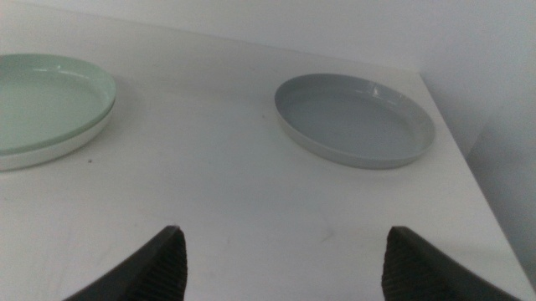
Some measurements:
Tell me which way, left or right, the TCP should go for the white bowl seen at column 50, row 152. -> left
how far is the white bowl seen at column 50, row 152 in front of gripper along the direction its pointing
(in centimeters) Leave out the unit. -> 20.3
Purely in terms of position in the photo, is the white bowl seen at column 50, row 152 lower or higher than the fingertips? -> higher
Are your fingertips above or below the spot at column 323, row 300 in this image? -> above
